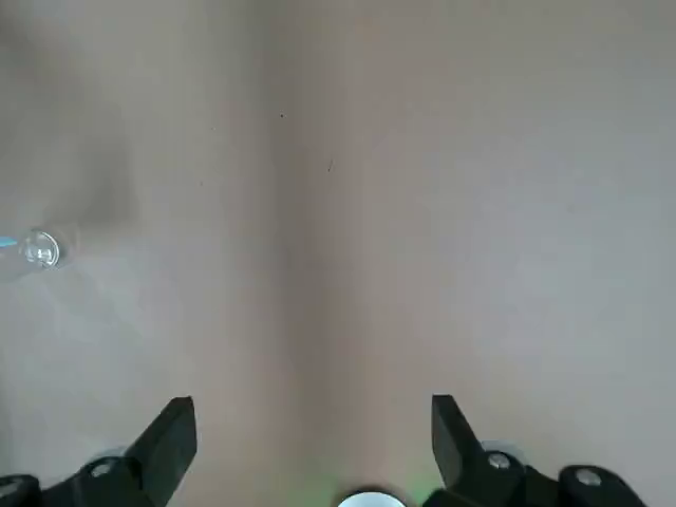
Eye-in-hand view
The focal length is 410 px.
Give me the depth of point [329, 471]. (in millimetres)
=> 699 mm
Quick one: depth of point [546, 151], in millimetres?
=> 593 mm
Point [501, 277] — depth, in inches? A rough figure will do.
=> 25 in
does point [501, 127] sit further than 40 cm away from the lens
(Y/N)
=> Y
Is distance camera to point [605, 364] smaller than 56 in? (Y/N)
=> Y
